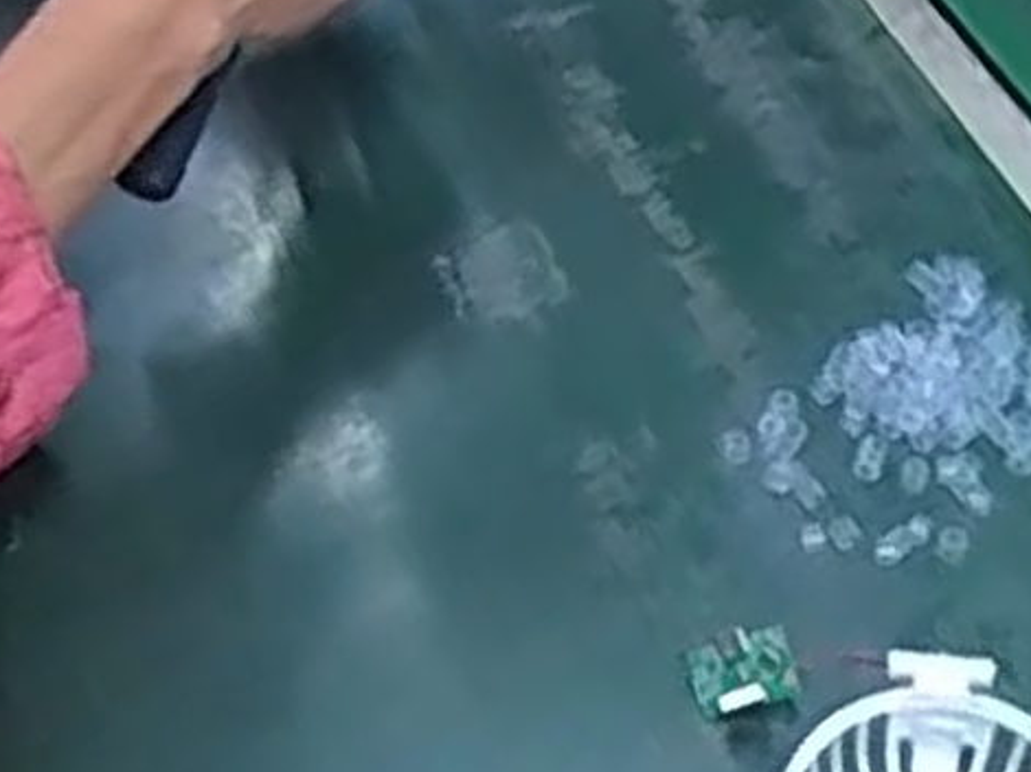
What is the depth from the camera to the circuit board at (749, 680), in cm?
51.8
